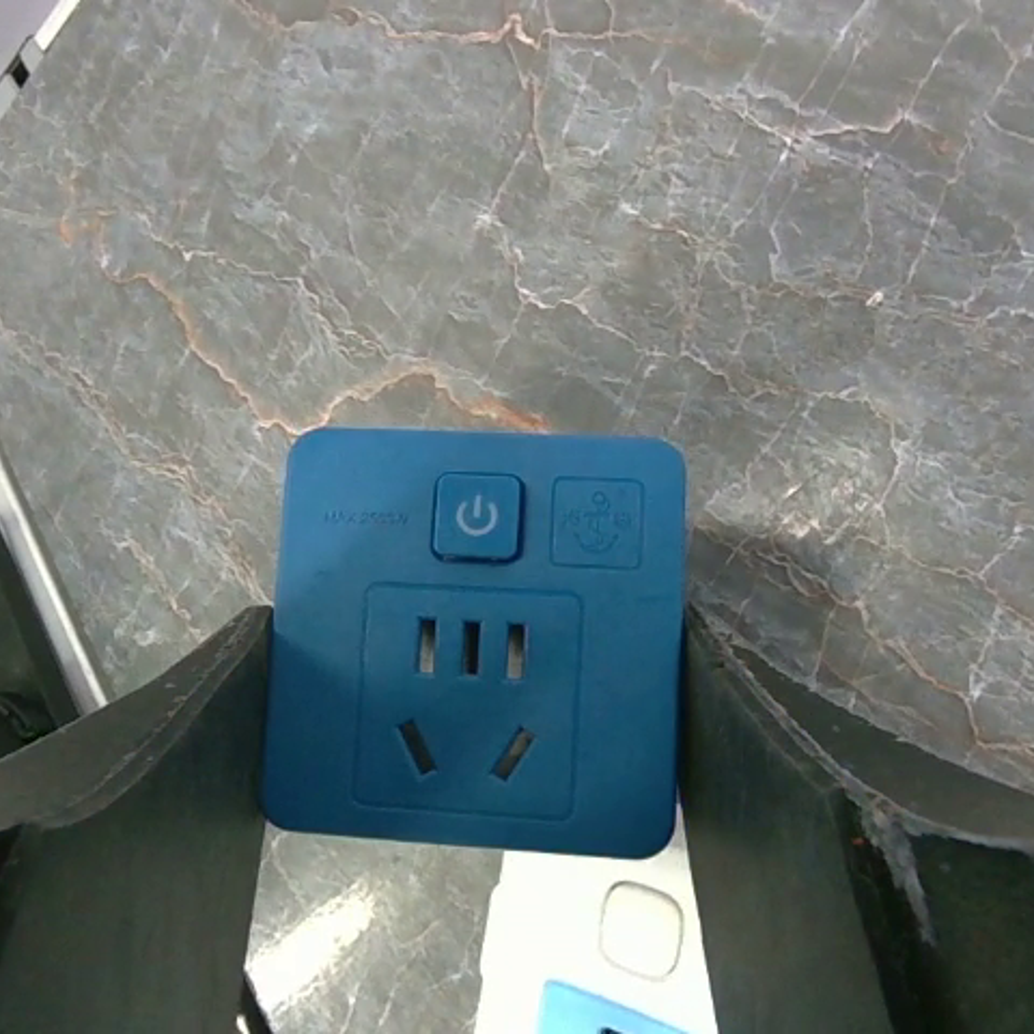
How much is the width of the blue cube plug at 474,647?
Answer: around 5.7 cm
